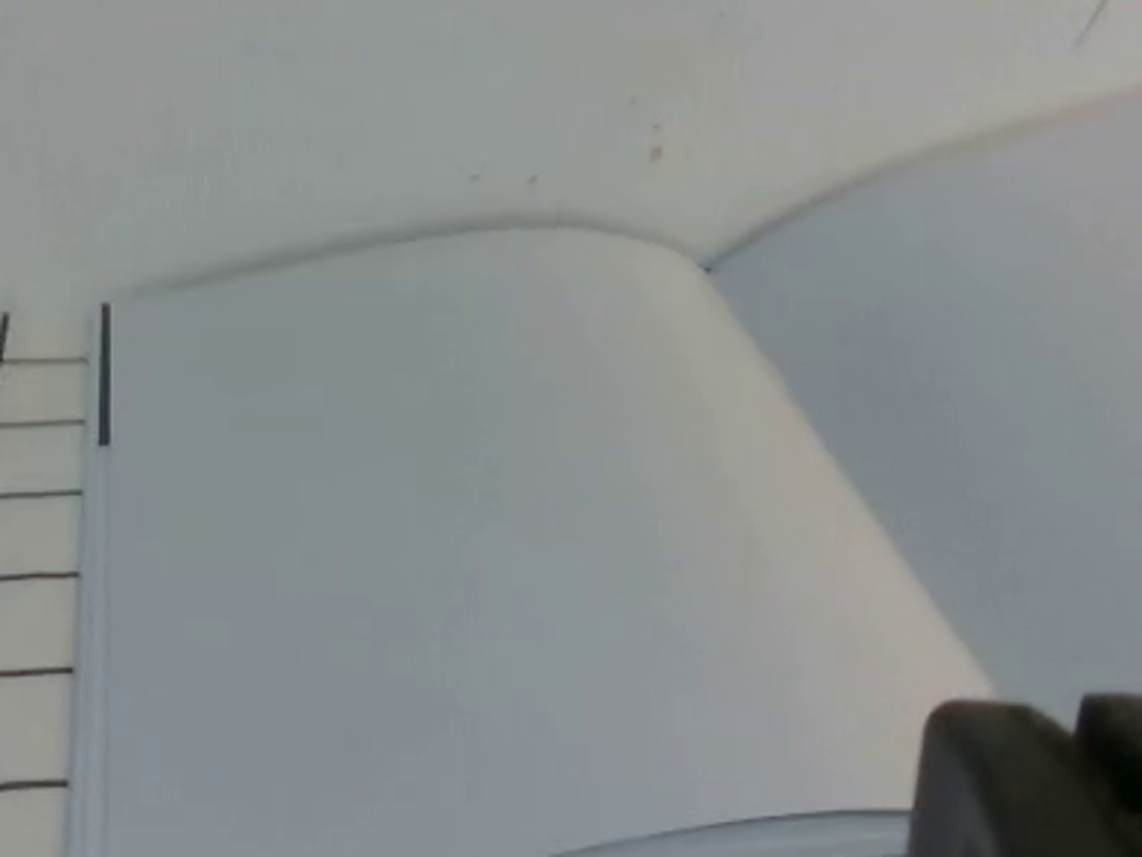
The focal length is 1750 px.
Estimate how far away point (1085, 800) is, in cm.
9.4
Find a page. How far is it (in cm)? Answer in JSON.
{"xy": [490, 572], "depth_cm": 43.6}
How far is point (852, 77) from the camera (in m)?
0.587
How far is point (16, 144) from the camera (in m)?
0.565
